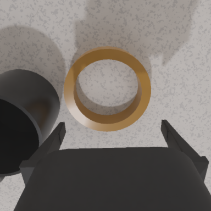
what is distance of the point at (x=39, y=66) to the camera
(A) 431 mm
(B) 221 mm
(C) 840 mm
B
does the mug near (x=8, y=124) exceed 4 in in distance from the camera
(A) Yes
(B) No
A
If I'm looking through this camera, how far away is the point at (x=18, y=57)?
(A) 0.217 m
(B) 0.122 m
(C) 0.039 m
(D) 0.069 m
A
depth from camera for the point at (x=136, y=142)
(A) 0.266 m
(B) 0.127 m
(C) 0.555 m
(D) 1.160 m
A
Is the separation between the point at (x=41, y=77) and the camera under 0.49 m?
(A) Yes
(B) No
A
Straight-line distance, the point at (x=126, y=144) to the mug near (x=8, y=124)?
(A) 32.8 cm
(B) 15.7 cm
B
